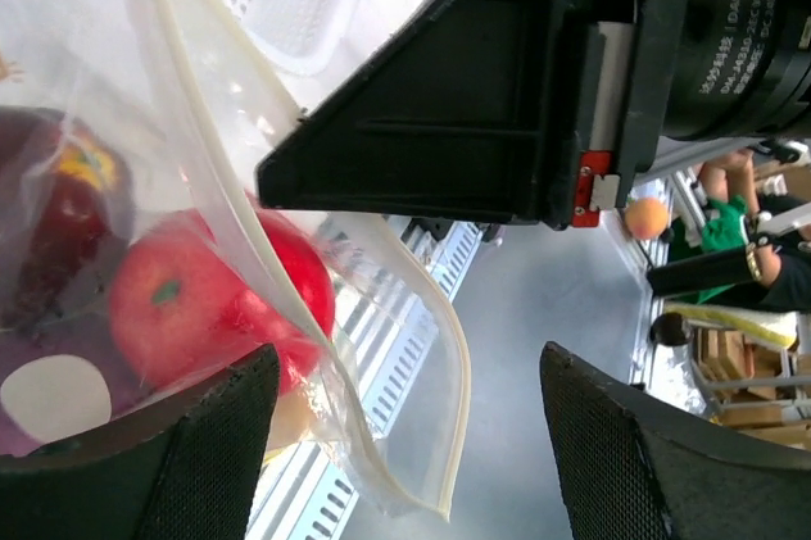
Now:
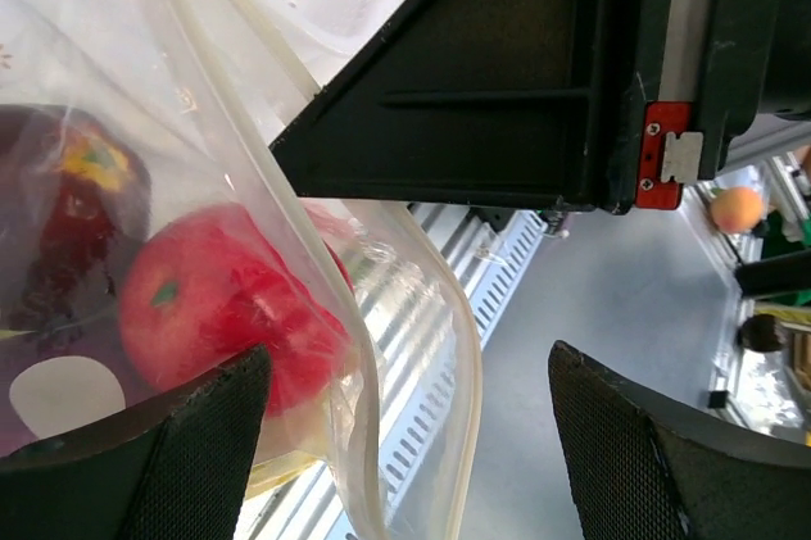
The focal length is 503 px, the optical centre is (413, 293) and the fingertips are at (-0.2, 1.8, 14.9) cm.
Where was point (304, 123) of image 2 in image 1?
[293, 147]
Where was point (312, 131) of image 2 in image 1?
[300, 153]
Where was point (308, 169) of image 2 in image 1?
[295, 186]
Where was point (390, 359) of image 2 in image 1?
[356, 341]
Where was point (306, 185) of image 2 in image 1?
[292, 199]
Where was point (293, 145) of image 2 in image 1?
[282, 166]
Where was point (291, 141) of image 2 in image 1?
[281, 162]
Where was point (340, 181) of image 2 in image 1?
[324, 196]
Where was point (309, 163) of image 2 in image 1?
[297, 181]
